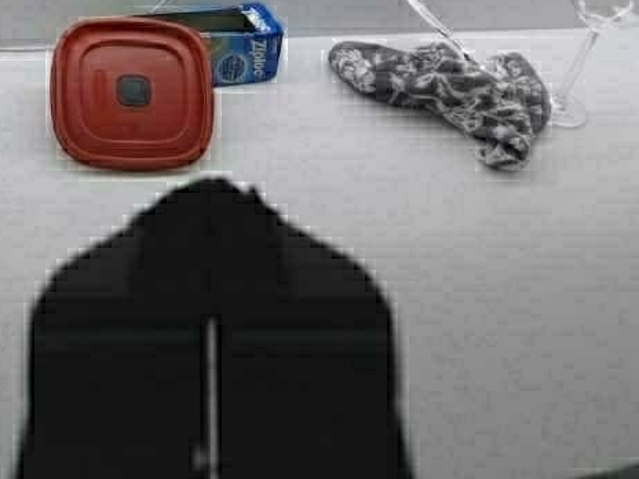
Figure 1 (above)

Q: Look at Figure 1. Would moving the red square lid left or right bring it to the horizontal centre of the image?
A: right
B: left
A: A
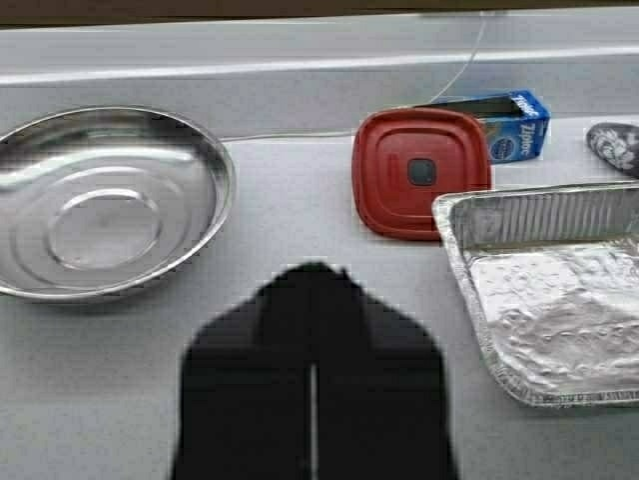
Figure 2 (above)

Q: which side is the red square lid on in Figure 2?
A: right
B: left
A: A
